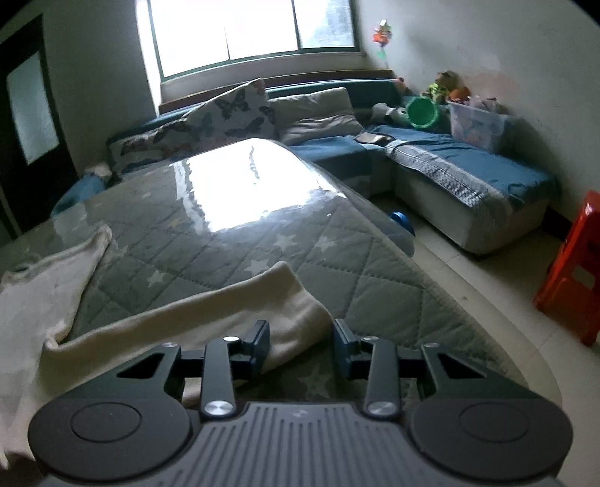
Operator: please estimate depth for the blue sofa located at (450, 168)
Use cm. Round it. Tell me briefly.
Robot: It's about 113cm away.
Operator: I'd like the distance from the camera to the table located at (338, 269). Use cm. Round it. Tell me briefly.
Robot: 22cm from the camera.
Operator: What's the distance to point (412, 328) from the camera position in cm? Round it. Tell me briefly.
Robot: Maybe 17cm.
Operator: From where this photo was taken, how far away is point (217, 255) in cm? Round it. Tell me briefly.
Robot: Looks like 26cm.
